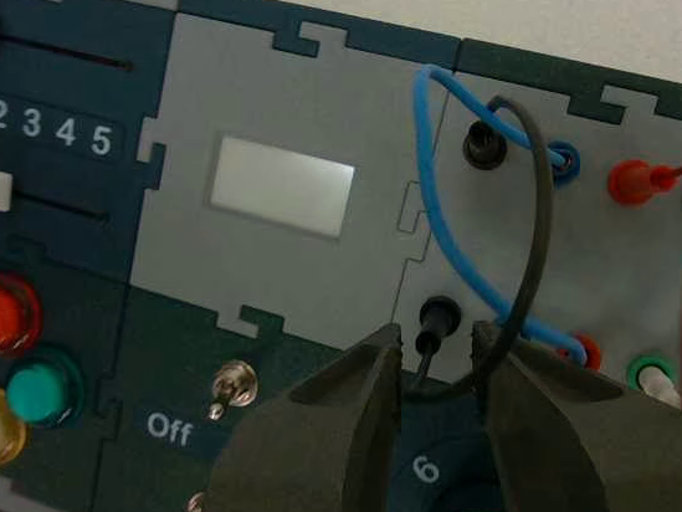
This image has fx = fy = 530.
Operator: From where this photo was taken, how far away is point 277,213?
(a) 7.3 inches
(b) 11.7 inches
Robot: a
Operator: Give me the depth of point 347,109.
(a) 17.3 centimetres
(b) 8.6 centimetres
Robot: a
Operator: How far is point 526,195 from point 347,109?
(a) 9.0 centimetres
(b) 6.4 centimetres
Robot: b
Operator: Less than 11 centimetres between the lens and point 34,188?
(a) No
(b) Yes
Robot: a
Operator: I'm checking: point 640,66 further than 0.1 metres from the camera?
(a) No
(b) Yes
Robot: b
